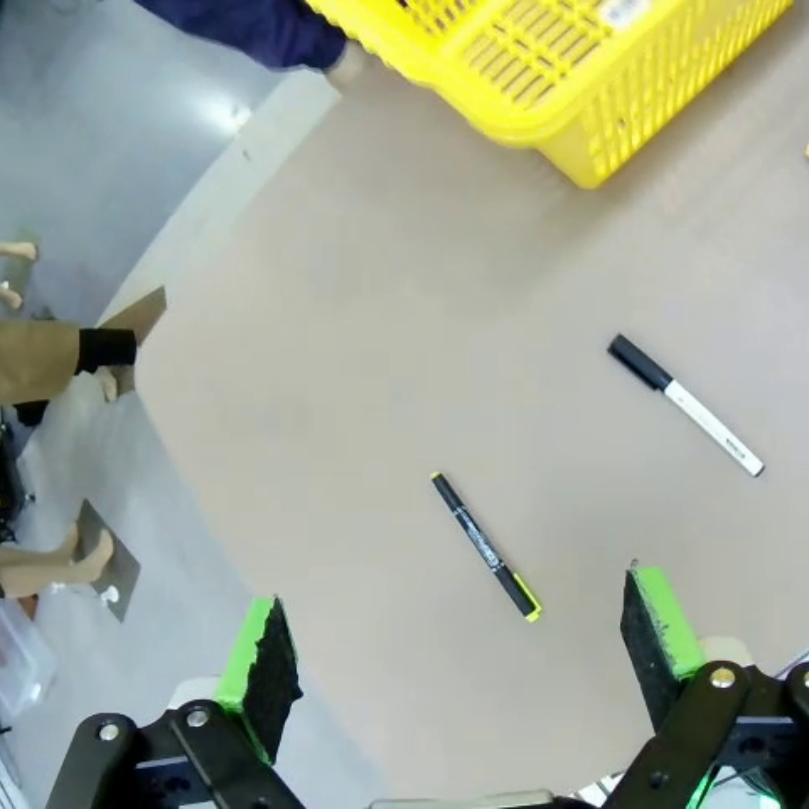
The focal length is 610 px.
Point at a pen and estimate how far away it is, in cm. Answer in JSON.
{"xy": [511, 582], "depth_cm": 44.0}
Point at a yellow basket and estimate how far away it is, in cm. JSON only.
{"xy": [575, 80], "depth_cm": 23.6}
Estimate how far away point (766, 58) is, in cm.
35.4
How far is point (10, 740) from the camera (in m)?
2.437
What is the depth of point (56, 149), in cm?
221.0
